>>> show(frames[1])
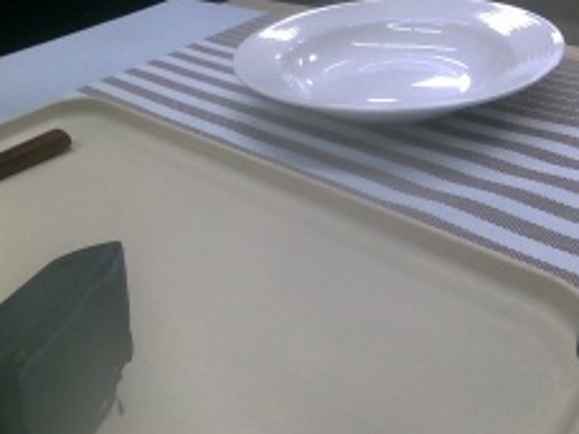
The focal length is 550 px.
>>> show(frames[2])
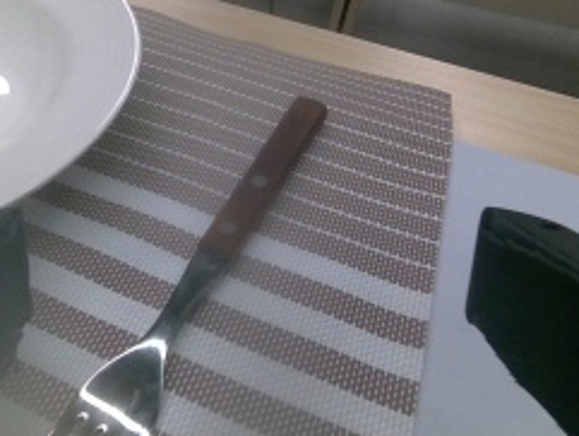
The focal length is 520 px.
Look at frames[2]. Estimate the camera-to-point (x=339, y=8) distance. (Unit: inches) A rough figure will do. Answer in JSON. {"value_in": 55}
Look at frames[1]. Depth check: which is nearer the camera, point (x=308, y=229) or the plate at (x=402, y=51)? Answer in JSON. {"value": "point (x=308, y=229)"}
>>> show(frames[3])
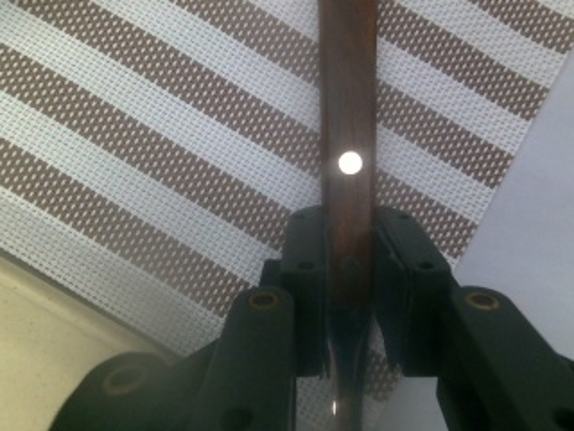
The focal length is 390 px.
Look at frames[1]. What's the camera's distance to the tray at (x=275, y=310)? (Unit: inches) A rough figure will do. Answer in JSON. {"value_in": 9}
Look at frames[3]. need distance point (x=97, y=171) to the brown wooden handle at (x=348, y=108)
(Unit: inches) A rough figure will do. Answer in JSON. {"value_in": 3}
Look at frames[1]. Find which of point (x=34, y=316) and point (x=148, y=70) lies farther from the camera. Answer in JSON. {"value": "point (x=148, y=70)"}
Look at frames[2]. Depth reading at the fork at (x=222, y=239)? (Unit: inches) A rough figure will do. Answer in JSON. {"value_in": 7}
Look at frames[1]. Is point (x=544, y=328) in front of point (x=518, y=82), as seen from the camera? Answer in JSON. {"value": true}
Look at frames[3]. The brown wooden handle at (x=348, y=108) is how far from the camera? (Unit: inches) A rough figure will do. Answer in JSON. {"value_in": 3}
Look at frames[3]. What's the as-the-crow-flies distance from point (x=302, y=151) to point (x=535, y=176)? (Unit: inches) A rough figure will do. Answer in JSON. {"value_in": 3}
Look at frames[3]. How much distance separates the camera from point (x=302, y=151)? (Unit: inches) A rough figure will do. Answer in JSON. {"value_in": 4}
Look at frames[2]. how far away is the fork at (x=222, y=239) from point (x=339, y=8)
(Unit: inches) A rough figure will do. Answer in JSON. {"value_in": 53}
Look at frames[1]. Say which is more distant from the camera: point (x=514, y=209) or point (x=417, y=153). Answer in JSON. {"value": "point (x=417, y=153)"}
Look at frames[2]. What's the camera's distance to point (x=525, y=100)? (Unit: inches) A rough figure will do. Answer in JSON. {"value_in": 13}
